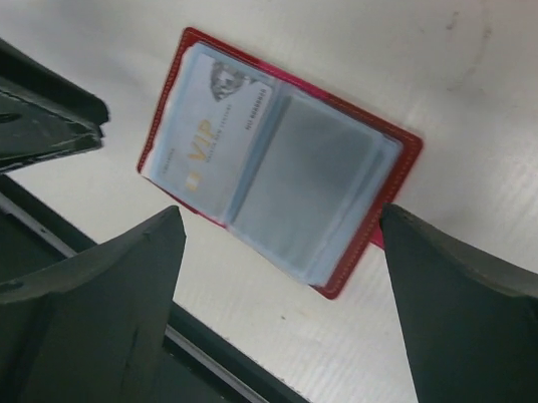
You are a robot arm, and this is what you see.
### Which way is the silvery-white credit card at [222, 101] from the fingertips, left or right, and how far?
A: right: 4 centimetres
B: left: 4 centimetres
B

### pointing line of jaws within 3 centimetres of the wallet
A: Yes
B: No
B

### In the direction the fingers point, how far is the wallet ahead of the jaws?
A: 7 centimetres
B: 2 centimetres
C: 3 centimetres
A

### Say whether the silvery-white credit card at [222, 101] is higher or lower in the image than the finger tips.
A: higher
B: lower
A

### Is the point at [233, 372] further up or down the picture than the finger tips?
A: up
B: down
B

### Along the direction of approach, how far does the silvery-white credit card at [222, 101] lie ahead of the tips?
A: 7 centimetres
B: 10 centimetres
B

